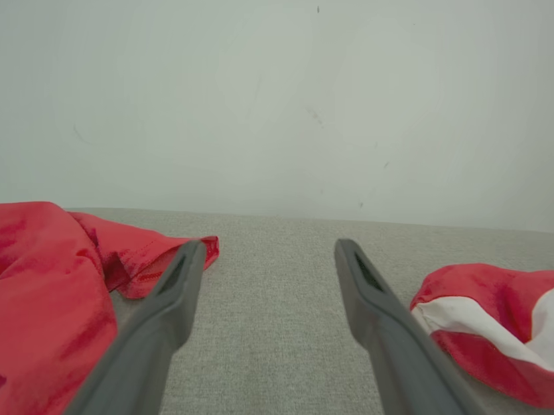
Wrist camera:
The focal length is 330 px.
Question: From the spot at pixel 97,40, how far is the spot at pixel 377,255, in centimetres? No need to be exact. Leave out the unit.
Answer: 53

Question: The spot at pixel 46,160: how much farther than the spot at pixel 377,255, in centimetres? No need to be exact. Leave out the unit.
Answer: 25

Question: Tell which is farther away: the spot at pixel 465,318 or the spot at pixel 324,306.
Answer: spot at pixel 324,306

Question: How far away from the viewer does the spot at pixel 97,40 sit, in centimetres? No need to be exact. Leave out the unit.
Answer: 51

Question: please estimate depth for the spot at pixel 127,258
(in centimetres) No need to be exact. Leave out the unit.
Answer: 22

